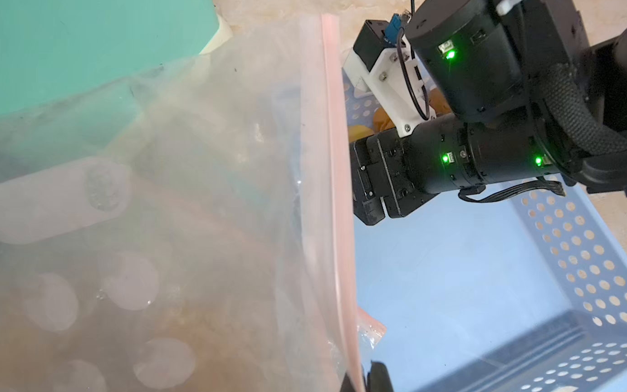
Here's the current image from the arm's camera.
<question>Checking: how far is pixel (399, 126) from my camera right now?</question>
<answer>Estimated at 9.5 in.</answer>
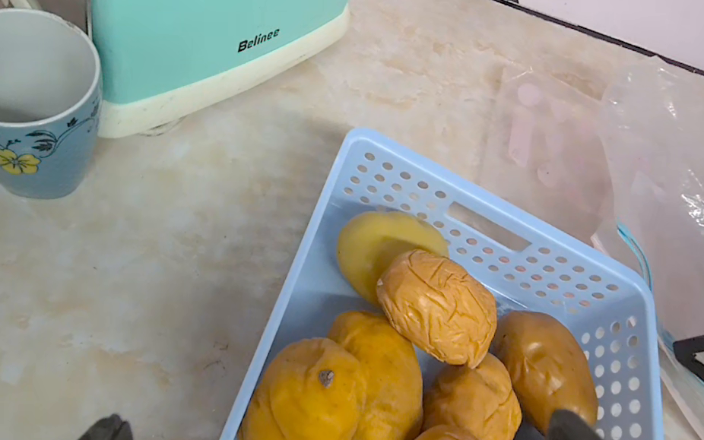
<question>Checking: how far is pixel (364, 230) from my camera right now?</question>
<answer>Estimated at 14.3 in.</answer>
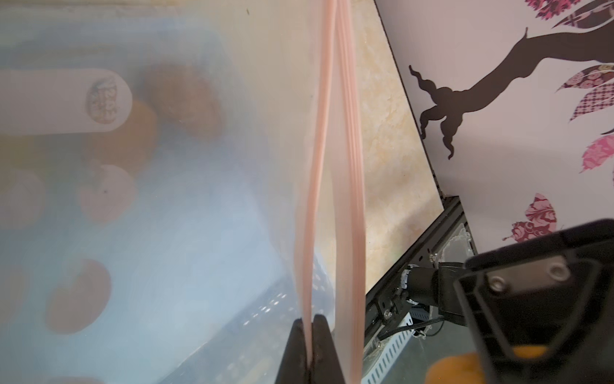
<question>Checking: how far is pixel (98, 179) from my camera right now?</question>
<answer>Estimated at 9.5 in.</answer>
